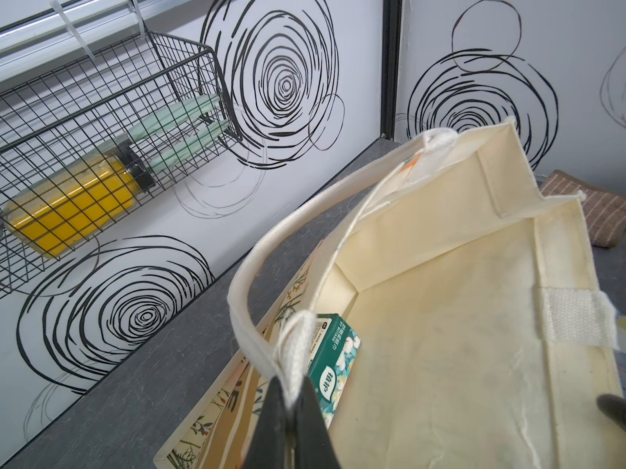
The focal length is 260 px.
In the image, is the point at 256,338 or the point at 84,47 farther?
the point at 84,47

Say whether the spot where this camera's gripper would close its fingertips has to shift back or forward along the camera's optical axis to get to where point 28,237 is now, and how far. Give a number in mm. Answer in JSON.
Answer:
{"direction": "forward", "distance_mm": 92}

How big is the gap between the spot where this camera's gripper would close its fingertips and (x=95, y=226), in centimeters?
22.9

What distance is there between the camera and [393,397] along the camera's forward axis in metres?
0.295

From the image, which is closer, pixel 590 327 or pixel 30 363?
pixel 590 327

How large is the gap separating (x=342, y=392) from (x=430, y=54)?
26.56 inches

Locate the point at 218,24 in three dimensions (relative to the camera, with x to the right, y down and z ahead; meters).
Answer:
(-0.143, -0.294, 0.385)

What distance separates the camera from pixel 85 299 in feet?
1.337

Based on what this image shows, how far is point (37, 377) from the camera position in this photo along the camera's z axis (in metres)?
0.395

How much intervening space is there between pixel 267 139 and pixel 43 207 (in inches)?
15.76

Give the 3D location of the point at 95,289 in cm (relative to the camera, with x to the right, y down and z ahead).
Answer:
(-36.9, 8.8, 41.3)

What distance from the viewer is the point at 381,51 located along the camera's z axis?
652 mm

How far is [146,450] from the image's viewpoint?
36.3 centimetres

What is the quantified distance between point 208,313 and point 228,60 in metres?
0.420

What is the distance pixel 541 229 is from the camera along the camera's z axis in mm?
259

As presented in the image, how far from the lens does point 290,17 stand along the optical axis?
463 millimetres

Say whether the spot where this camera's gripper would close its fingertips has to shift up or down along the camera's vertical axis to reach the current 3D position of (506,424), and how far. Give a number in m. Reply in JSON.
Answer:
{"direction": "down", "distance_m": 0.098}

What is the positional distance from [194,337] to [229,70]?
442 mm

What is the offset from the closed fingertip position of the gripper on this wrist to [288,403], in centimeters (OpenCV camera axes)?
(0.0, -0.5, -1.7)

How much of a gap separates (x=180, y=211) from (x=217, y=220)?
3.00 inches

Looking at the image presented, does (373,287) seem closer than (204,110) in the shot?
No

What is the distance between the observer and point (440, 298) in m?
0.329

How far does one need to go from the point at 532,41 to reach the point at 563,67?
0.067m

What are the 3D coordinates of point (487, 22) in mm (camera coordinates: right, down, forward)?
(323, -373, 525)

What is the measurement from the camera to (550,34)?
48.1cm

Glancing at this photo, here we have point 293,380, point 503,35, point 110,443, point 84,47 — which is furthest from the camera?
point 503,35

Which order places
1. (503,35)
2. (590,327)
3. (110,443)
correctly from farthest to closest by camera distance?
(503,35) → (110,443) → (590,327)
